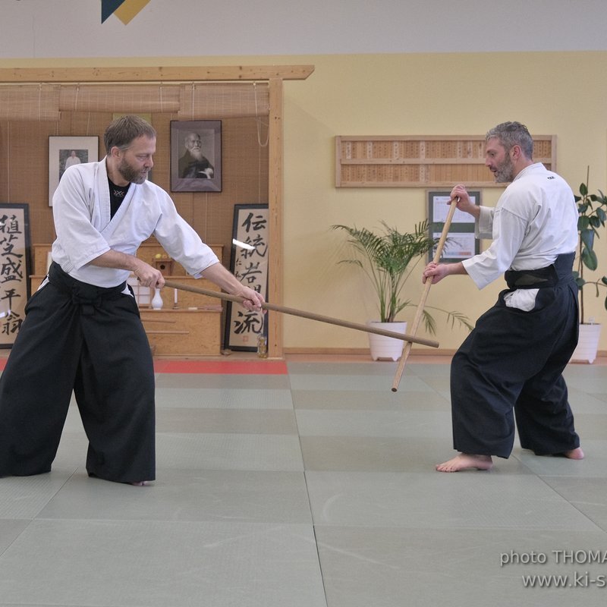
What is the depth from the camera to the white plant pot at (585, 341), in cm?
664.1
